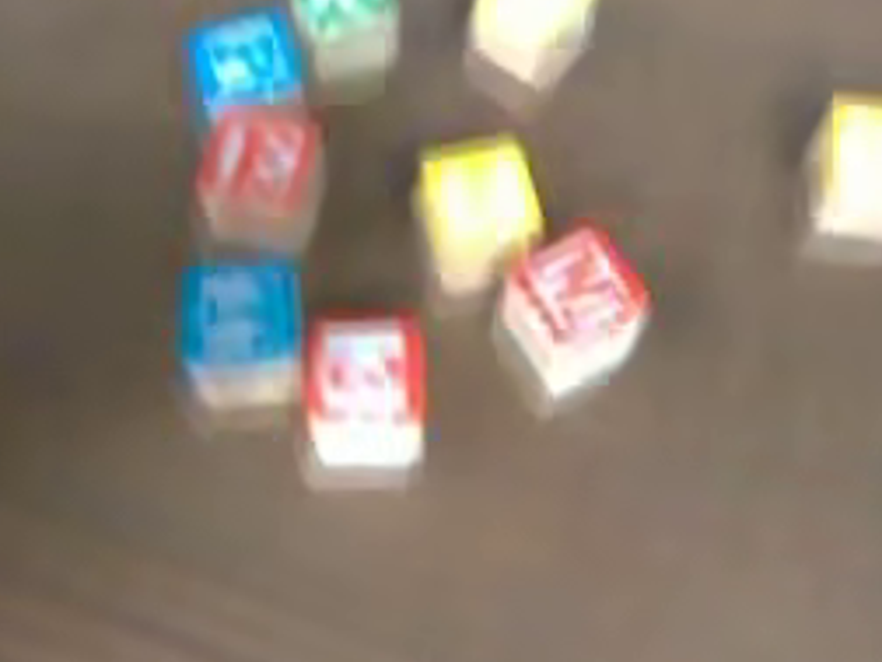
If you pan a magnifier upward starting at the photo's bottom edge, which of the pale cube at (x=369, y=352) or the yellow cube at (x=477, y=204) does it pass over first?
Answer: the pale cube
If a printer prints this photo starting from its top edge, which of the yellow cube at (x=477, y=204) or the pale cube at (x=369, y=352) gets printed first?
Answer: the yellow cube
